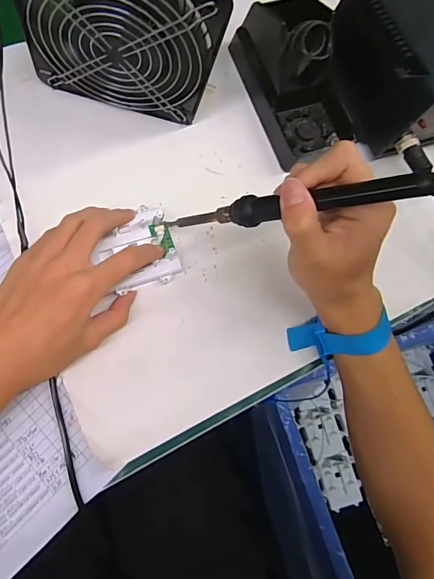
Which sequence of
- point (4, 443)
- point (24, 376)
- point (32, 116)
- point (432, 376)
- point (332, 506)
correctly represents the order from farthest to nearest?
point (432, 376), point (332, 506), point (32, 116), point (4, 443), point (24, 376)

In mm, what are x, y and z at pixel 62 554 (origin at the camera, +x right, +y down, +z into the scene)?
(-180, 297, 447)

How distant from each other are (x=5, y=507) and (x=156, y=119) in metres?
0.346

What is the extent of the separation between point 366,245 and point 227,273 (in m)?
0.120

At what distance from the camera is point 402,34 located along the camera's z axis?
328mm

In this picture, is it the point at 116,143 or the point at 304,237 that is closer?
the point at 304,237

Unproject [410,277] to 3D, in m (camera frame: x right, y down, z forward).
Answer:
(0.184, -0.017, 0.415)

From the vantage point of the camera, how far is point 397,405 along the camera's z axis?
1.093 feet

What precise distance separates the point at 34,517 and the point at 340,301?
0.269 meters

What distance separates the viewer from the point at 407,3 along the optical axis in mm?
334

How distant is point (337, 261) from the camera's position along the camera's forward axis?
0.262 m

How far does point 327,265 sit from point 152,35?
0.650ft

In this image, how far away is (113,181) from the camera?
1.124 feet

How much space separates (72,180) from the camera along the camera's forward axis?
33.3 cm

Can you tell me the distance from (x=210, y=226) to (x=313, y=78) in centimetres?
16.5

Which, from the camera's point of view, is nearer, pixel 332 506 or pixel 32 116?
pixel 32 116

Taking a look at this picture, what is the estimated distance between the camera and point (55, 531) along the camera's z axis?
28.2 cm

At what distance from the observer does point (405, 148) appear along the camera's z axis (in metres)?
0.375

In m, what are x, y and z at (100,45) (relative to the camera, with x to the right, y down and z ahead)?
(-0.088, -0.186, 0.265)

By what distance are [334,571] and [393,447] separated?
23.1 centimetres

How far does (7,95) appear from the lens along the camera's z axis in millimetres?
315

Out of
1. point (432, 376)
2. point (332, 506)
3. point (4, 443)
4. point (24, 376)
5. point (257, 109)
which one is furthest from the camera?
point (432, 376)

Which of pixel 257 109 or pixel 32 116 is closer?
pixel 32 116
